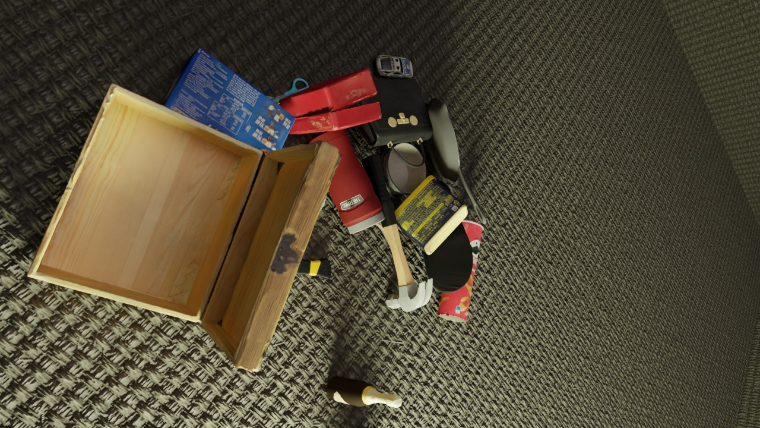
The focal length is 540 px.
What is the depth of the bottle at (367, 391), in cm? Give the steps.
Edges: (326, 387), (402, 401)
Physical size across the line of sight ≈ 14.1 cm
Size in the image = √((402 - 326)² + (401 - 387)²) = 77 px
Distance from the camera = focal length · physical size / size in the image = 540 · 14.1 / 77 = 98.9 cm
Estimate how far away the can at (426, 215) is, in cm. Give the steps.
Edges: (449, 190), (407, 234)
Physical size across the line of sight ≈ 13.2 cm
Size in the image = √((449 - 407)² + (234 - 190)²) = 61 px
Distance from the camera = focal length · physical size / size in the image = 540 · 13.2 / 61 = 116.9 cm
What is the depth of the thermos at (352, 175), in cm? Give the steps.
Edges: (325, 132), (366, 228)
Physical size across the line of sight ≈ 20.9 cm
Size in the image = √((366 - 325)² + (228 - 132)²) = 104 px
Distance from the camera = focal length · physical size / size in the image = 540 · 20.9 / 104 = 108.5 cm
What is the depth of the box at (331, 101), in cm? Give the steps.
Edges: (289, 132), (379, 104)
Physical size across the line of sight ≈ 17.8 cm
Size in the image = √((379 - 289)² + (132 - 104)²) = 94 px
Distance from the camera = focal length · physical size / size in the image = 540 · 17.8 / 94 = 102.3 cm
